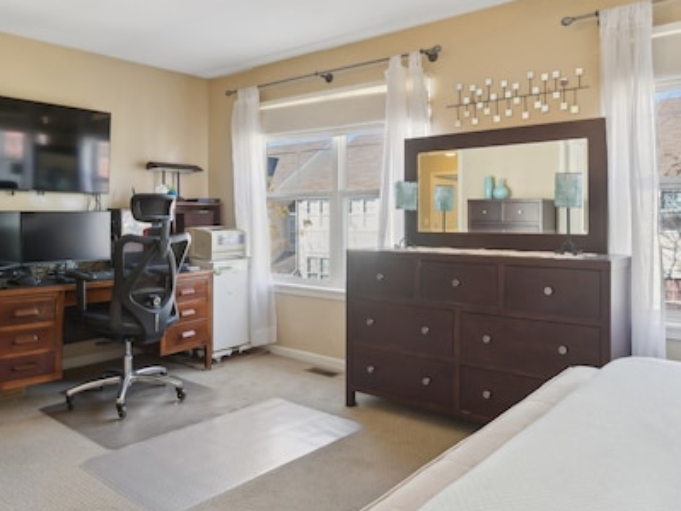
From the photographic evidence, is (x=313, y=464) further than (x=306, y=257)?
No

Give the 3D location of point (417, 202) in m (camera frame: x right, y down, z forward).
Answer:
(0.53, -0.36, 3.76)

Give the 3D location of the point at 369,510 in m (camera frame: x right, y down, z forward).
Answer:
(0.07, 0.55, 1.26)

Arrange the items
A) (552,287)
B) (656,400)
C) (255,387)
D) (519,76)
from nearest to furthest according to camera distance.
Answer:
1. (656,400)
2. (552,287)
3. (519,76)
4. (255,387)

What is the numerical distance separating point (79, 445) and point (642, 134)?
3.43 m

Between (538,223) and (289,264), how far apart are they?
8.06 feet

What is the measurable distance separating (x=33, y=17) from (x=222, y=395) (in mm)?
2892

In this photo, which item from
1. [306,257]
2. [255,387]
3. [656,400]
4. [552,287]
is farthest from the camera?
[306,257]

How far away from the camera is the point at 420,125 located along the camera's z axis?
3.78 meters

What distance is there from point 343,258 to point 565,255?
2.09m

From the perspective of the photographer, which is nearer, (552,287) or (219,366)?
(552,287)

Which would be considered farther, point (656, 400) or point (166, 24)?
point (166, 24)

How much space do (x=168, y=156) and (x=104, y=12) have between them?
1650 mm

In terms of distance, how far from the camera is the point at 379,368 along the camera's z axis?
11.6 feet

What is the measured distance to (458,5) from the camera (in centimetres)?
349

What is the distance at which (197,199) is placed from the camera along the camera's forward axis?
5.26 m

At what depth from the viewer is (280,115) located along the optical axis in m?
4.82

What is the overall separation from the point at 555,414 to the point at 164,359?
397cm

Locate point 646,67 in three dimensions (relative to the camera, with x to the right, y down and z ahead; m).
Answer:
(1.60, -0.98, 2.79)

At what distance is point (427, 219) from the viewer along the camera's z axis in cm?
377

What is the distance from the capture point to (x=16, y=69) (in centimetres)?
417

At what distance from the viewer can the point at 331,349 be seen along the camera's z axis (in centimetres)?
465

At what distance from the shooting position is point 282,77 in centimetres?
478
